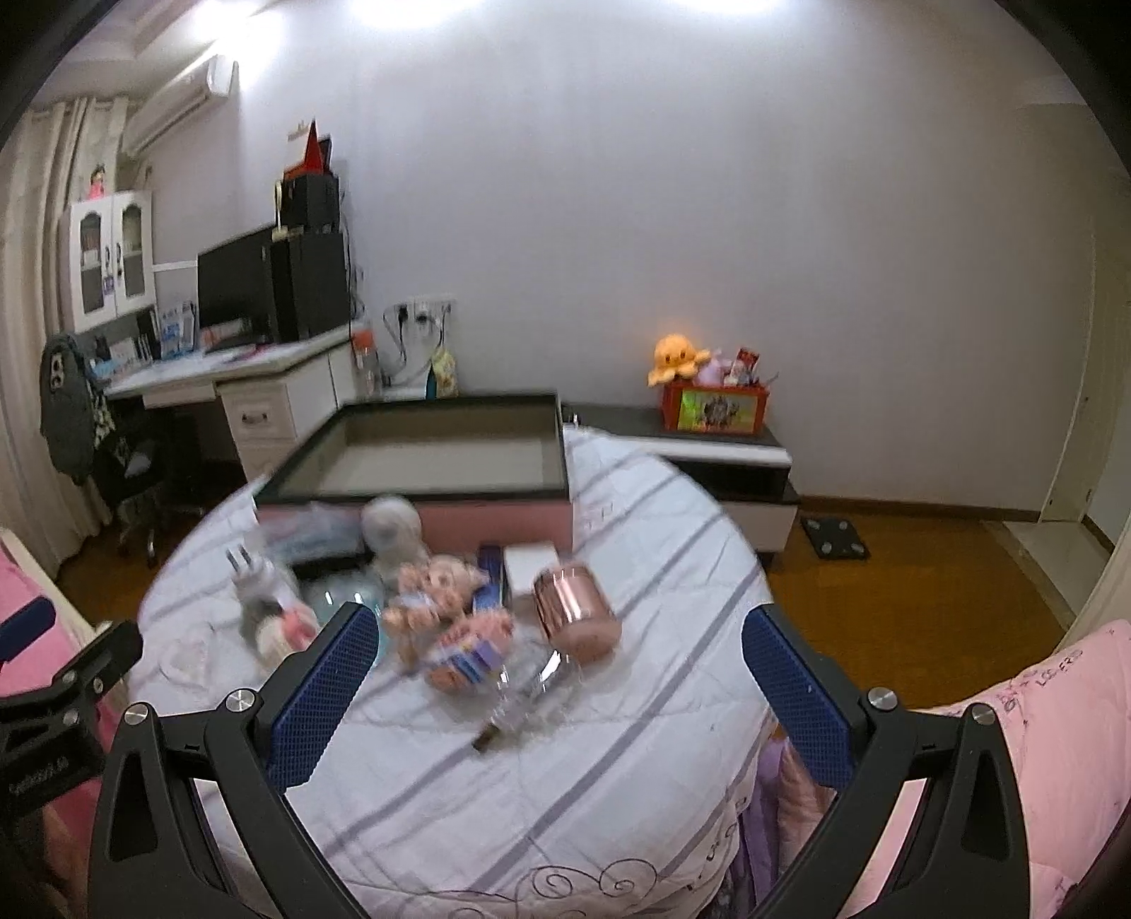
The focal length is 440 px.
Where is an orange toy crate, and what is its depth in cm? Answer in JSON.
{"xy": [700, 410], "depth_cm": 129.3}
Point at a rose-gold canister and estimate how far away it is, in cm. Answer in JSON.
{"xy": [579, 623], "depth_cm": 23.6}
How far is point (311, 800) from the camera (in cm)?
15.4
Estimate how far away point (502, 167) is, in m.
1.157
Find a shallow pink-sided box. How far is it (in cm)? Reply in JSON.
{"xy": [481, 464], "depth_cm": 47.3}
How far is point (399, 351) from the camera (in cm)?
149.9
